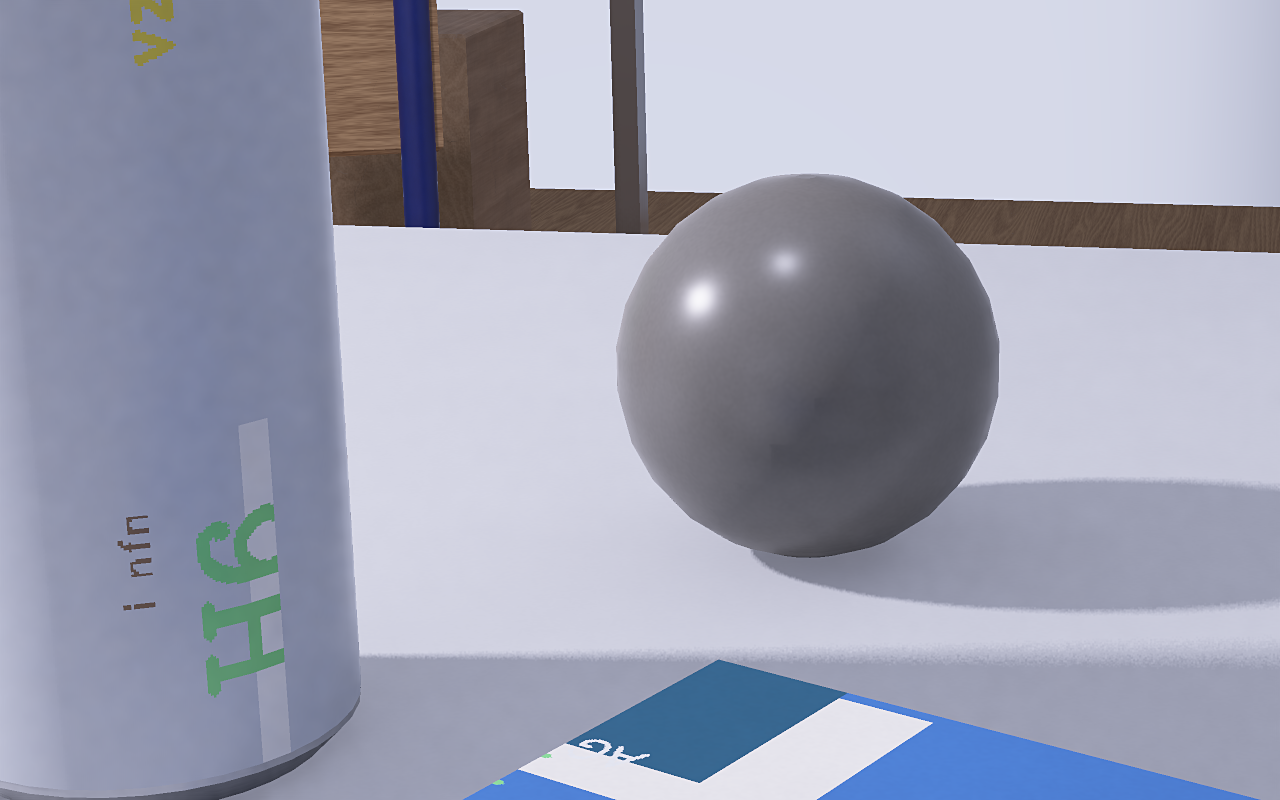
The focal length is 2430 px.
Query: What distance is the ball at x=808, y=365 from the camera at? Use a full sentence.
Result: Along the camera's viewing axis, the ball at x=808, y=365 is 333 mm out.
Query: Find the distance between the point at x=182, y=578 and the camera. Use a full sentence.
Result: From the lens, the point at x=182, y=578 is about 276 mm away.
Query: Say whether the point at x=23, y=680 is located less than 100 mm from the camera that shot this.
Result: No.
Query: Estimate depth: the point at x=344, y=187. Use a full sentence.
Result: The camera is separated from the point at x=344, y=187 by 2998 mm.
Query: What is the depth value of the point at x=110, y=599? Use a full sentence.
Result: In this image, the depth of the point at x=110, y=599 is roughly 274 mm.
Query: In this picture, how far from the camera is the point at x=269, y=124? Use a full sentence.
Result: The distance from the camera to the point at x=269, y=124 is 271 mm.
Query: How far apart, point to point, are the point at x=182, y=578 and the ball at x=808, y=365? Use a full sentence.
Result: A string stretched from the point at x=182, y=578 to the ball at x=808, y=365 would measure 97 mm.
Query: From where this photo was taken, how far away is the point at x=159, y=268? Use a full sentence.
Result: The scene depth at the point at x=159, y=268 is 266 mm.
